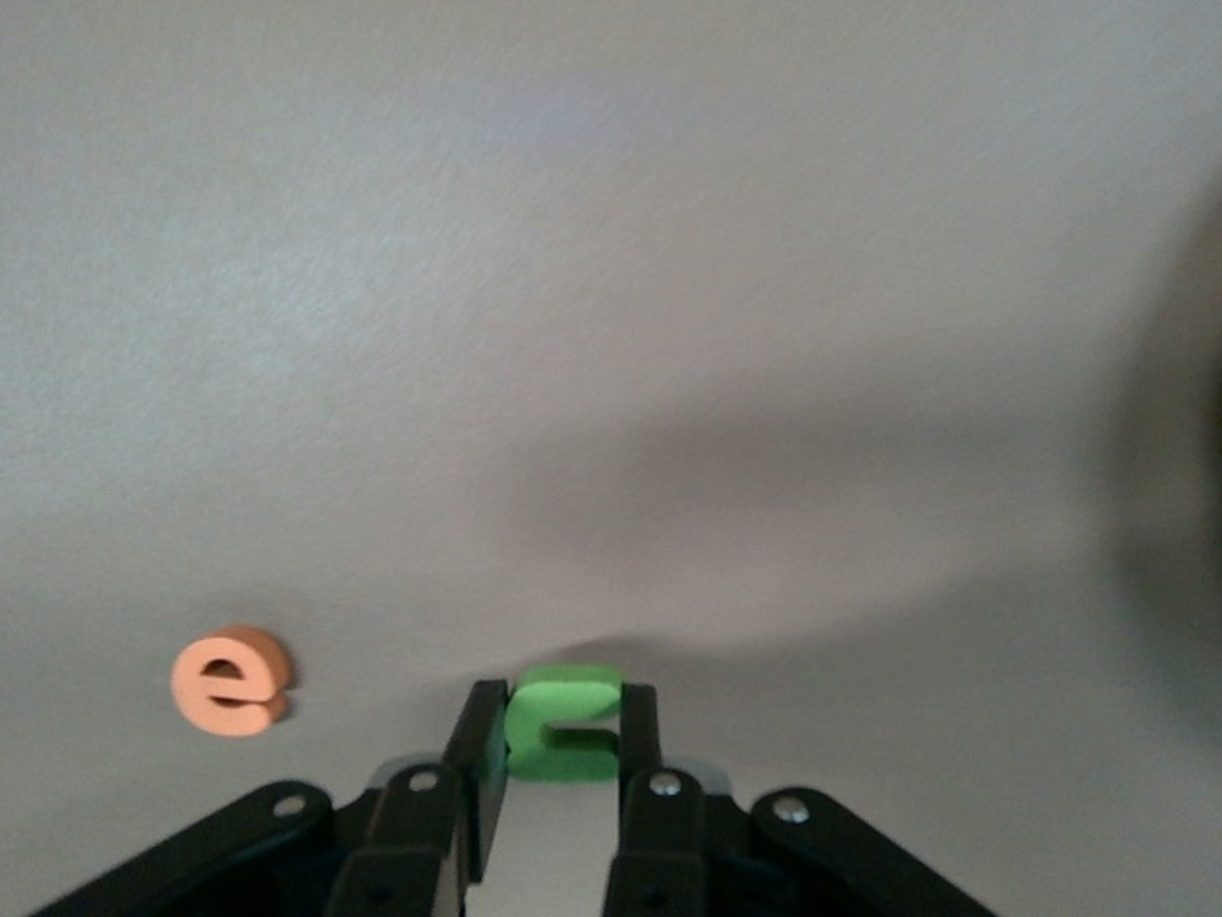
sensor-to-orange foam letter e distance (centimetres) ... 17.7
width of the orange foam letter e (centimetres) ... 2.7
